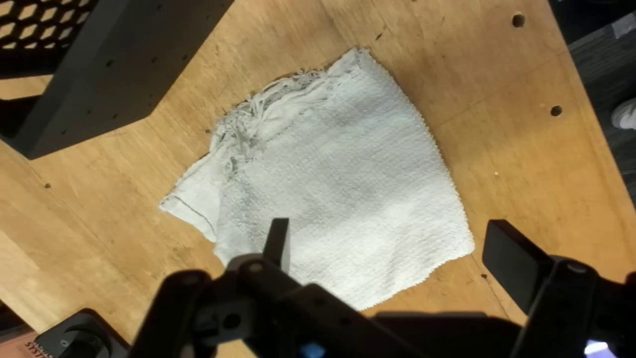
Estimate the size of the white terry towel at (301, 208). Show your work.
Actual span ≈ 21.4 cm
Endpoints: (219, 257), (429, 133)
Span in pixels = √((429 − 219)² + (257 − 133)²) = 244 px
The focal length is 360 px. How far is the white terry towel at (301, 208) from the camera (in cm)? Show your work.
Distance from the camera = focal length × actual span / span in pixels = 360 × 21.4 / 244 = 31.6 cm
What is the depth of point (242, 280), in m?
0.110
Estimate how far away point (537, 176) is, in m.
0.320
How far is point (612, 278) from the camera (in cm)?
35.1
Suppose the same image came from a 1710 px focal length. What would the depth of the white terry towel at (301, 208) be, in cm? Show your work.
Distance from the camera = focal length × actual span / span in pixels = 1710 × 21.4 / 244 = 150.0 cm
